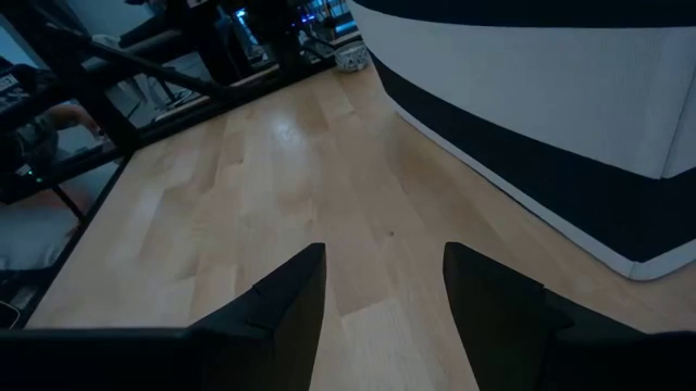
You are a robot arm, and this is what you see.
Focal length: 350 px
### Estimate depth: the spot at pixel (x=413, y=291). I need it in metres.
0.250 metres.

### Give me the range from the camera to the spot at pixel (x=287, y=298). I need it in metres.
0.069 metres.

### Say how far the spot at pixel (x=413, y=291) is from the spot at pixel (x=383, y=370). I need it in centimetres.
5.9 centimetres.

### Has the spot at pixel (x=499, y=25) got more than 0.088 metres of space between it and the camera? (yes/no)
Yes.

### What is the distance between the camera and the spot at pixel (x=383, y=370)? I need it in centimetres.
21.4 centimetres.

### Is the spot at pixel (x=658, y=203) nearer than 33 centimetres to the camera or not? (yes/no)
Yes.

